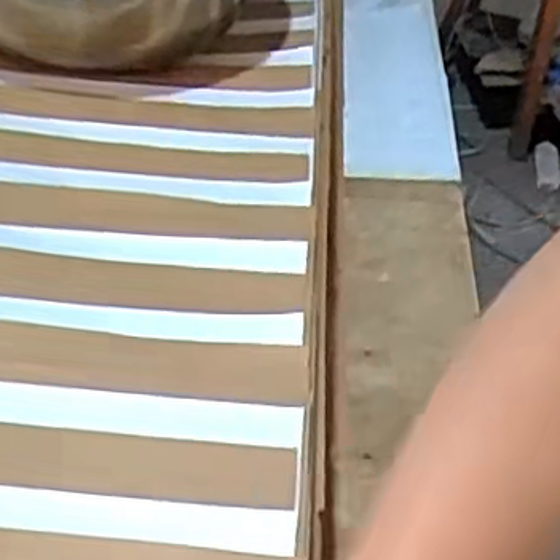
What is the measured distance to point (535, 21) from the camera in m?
2.422

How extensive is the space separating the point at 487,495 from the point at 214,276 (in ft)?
1.396

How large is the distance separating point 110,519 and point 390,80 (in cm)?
88.6

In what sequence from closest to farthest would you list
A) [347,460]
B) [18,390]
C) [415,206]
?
[18,390], [347,460], [415,206]

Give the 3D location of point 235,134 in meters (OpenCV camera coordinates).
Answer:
(-0.041, -0.134, 0.908)

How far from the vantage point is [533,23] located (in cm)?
243.6

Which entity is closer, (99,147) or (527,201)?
(99,147)

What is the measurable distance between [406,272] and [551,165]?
141.2 centimetres

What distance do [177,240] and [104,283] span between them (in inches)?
2.60

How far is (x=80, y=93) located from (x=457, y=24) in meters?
1.750

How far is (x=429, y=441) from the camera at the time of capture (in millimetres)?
364

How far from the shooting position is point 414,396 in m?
0.884

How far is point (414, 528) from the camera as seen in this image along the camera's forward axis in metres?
0.351

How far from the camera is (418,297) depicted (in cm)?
101.3

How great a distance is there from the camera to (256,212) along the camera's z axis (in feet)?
2.699

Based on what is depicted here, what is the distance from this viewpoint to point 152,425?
0.609 metres

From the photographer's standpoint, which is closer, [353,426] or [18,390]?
[18,390]

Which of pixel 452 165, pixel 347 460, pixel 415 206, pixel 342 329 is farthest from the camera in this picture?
pixel 452 165

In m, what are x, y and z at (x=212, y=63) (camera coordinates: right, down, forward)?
(-0.070, -0.225, 1.016)

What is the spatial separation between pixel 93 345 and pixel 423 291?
44.5 centimetres

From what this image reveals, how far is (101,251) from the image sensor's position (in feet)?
2.454

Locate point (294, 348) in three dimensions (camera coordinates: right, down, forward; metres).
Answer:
(0.010, 0.047, 0.667)

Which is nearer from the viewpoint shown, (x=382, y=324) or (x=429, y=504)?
(x=429, y=504)
